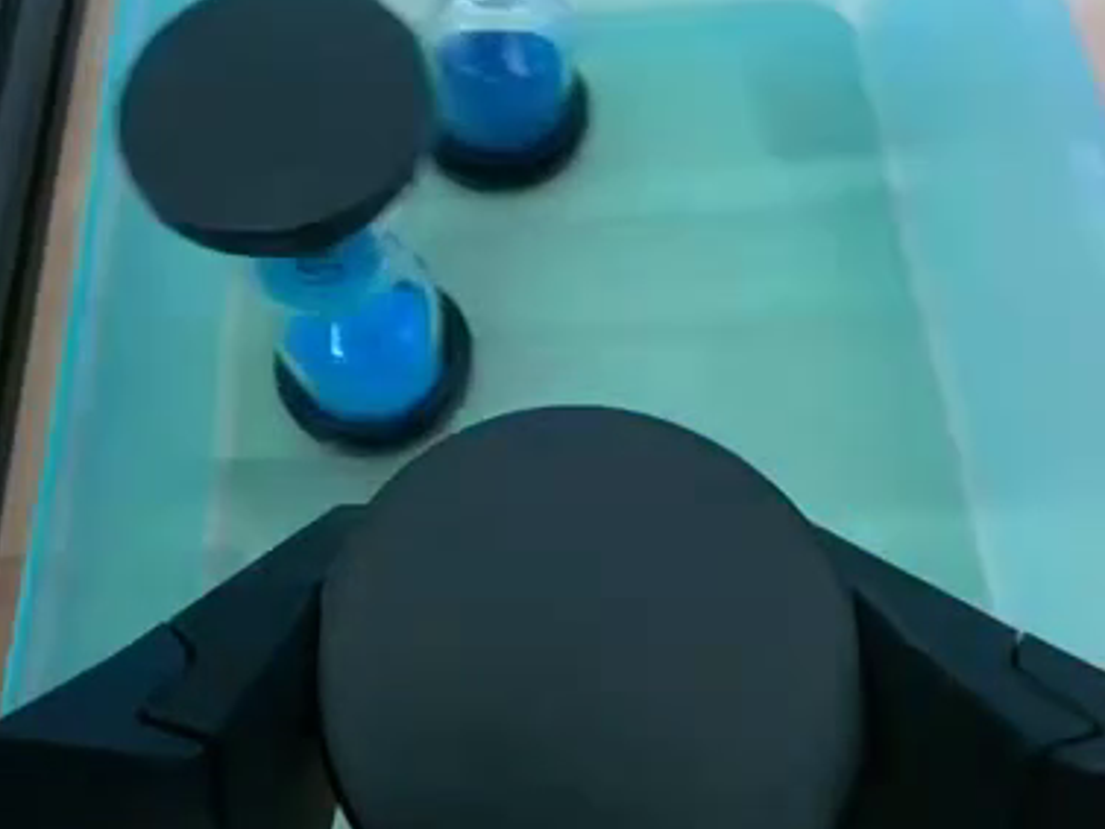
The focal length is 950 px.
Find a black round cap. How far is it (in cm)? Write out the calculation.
Pixel: (587, 669)
Edges: (320, 654), (857, 654)
Size in the image = 857 - 320 = 537 px
Real size ≈ 4.3 cm
Depth = focal length * real size / size in the image = 950 * 4.3 / 537 = 7.6 cm
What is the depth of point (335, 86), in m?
0.139
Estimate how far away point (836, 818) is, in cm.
7.2
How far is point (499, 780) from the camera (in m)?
0.073
